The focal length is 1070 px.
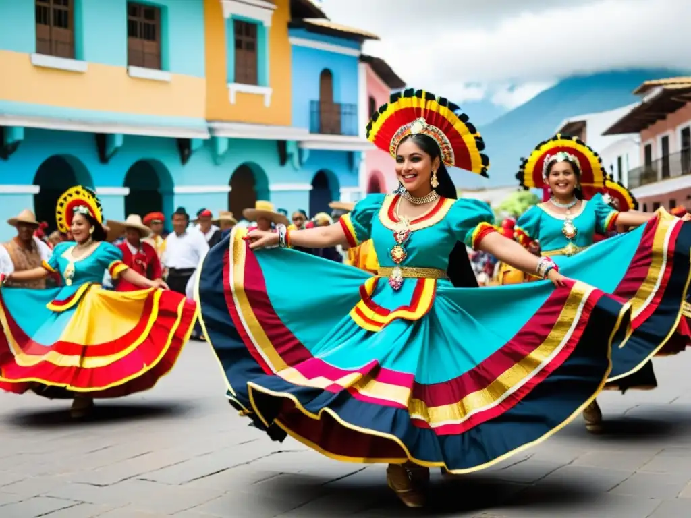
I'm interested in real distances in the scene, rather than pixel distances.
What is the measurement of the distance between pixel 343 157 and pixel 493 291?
22.6m

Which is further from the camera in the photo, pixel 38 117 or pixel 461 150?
pixel 38 117

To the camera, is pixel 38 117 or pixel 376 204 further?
pixel 38 117

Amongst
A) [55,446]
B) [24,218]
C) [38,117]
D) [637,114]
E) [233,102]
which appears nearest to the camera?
[55,446]

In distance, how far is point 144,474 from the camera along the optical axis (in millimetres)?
5883

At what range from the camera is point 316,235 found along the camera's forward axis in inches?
227

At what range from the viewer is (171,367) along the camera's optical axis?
320 inches

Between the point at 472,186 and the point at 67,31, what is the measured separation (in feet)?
189

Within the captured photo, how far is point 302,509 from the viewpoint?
500 centimetres

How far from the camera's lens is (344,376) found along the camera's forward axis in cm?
486

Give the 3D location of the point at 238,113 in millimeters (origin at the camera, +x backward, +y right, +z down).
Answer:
(-23547, -2355, -3201)

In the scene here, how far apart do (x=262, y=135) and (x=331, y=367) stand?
19.5 m

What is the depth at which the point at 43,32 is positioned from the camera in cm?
1884

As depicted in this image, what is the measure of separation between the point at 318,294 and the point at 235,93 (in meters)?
18.3

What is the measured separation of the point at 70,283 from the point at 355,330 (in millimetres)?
3739

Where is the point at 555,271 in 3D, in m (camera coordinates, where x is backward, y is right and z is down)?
(-5.21, 1.02, 0.06)

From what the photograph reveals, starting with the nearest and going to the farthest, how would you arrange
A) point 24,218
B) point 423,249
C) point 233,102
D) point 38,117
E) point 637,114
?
1. point 423,249
2. point 24,218
3. point 38,117
4. point 233,102
5. point 637,114

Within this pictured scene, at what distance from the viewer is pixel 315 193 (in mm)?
27906

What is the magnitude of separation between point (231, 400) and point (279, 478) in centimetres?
86

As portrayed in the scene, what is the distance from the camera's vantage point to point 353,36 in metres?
27.4

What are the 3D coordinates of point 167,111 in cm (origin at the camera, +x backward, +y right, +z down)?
(-2156, -358, -297)

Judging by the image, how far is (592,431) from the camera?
7.04m

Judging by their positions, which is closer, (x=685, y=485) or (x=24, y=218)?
(x=685, y=485)
